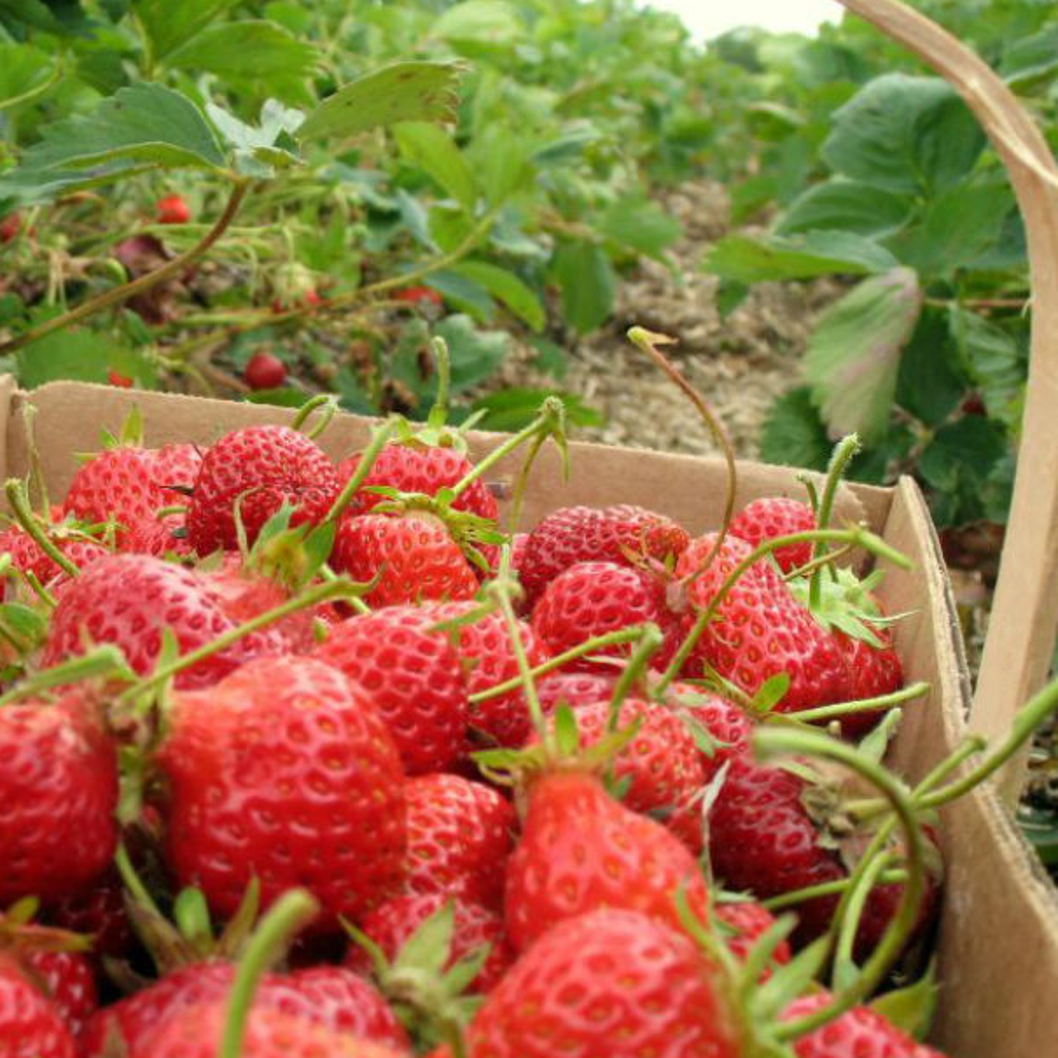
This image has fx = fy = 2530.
Distance of the ripe red strawberry at x=215, y=985 relative to the green stem at x=911, y=852? (in cm) Answer in a sentence.
Answer:
As the crow flies, the green stem at x=911, y=852 to the ripe red strawberry at x=215, y=985 is 9.6 cm.
Longest side of the ripe red strawberry at x=215, y=985 — how long? (in cm) Answer in a sentence.
Answer:
Along its longest axis, the ripe red strawberry at x=215, y=985 measures 4.1 cm.
In this picture, how far from the camera is the green stem at x=911, y=852? (in cm) Answer in a sentence.
Answer:
Seen from the camera, the green stem at x=911, y=852 lies at a depth of 34.5 cm.
